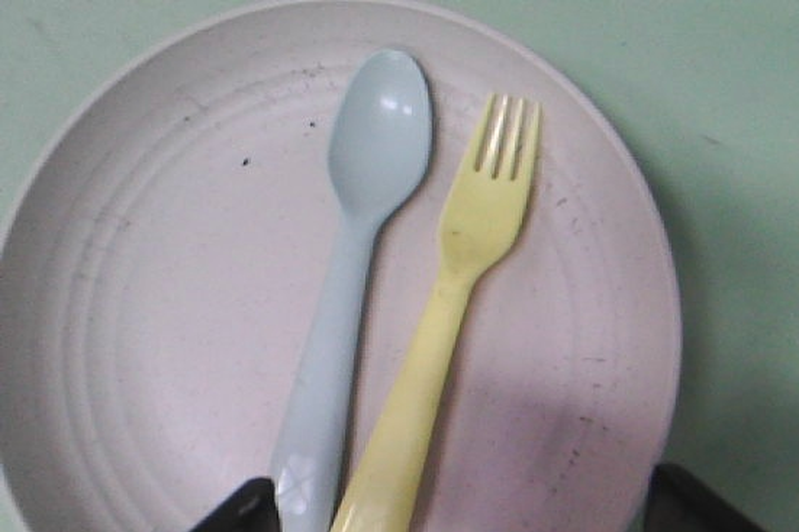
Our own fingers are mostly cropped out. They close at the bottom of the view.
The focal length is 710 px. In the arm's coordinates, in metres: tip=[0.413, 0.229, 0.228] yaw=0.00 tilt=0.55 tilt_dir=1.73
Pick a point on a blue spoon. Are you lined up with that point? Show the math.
Blue spoon: at (350, 277)
Spot straight below the gripper: (508, 497)
Offset right in the image: about -0.045 m
Offset up in the image: about 0.066 m
Image right, in the arm's axes = (cos(yaw), sin(yaw)) = (cos(0.00), sin(0.00)) = (1.000, 0.000)
Image up, in the arm's axes = (-sin(yaw), cos(yaw)) = (0.000, 1.000)
Move = offset right * image right + offset up * image up = -0.045 * (1.000, 0.000) + 0.066 * (0.000, 1.000) = (-0.045, 0.066) m
Target = tip + move = (0.413, 0.229) + (-0.045, 0.066) = (0.368, 0.295) m
Distance to move = sqrt((-0.045)^2 + 0.066^2) = 0.080 m
Lined up (within 0.02 m)? 0.080 >= 0.02, so no
